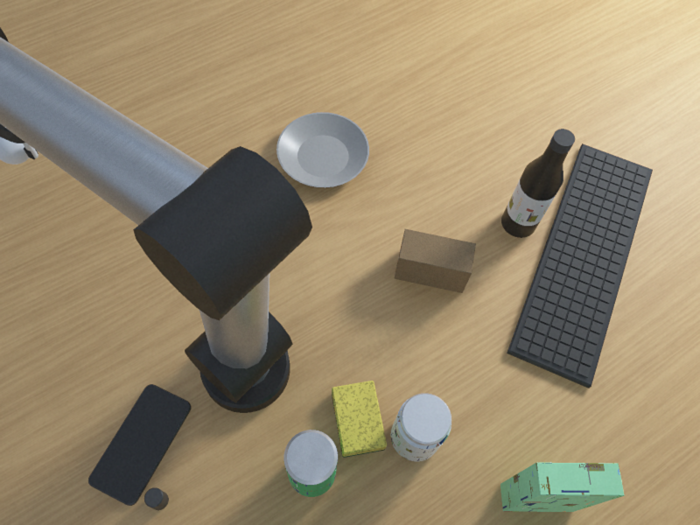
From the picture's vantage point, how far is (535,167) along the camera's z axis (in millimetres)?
949

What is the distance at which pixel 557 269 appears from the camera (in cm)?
103.9

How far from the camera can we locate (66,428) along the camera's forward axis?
0.91 metres

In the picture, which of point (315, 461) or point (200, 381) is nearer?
point (315, 461)

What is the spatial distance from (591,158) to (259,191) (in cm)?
82.2

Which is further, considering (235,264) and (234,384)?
(234,384)

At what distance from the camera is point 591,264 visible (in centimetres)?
104.5

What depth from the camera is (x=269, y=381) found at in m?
0.92

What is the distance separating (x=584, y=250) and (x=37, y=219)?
0.90m

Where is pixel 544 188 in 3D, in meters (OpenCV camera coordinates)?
(0.288, -0.110, 0.954)

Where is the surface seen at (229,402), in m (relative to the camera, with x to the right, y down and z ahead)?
(-0.168, 0.197, 0.901)

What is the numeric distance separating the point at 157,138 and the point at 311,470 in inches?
17.17

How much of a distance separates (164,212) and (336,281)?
556 mm

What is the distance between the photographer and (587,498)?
756 mm

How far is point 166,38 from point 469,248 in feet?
2.40

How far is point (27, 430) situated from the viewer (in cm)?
90.7

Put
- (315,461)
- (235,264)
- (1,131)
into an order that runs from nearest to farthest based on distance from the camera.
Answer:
(235,264) → (315,461) → (1,131)

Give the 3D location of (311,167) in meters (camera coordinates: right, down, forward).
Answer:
(-0.066, -0.166, 1.125)

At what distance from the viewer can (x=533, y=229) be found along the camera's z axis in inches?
41.97

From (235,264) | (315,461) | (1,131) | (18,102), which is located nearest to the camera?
(235,264)

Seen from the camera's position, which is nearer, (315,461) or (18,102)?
(18,102)

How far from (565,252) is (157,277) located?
2.168 feet

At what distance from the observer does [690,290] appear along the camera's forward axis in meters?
1.05
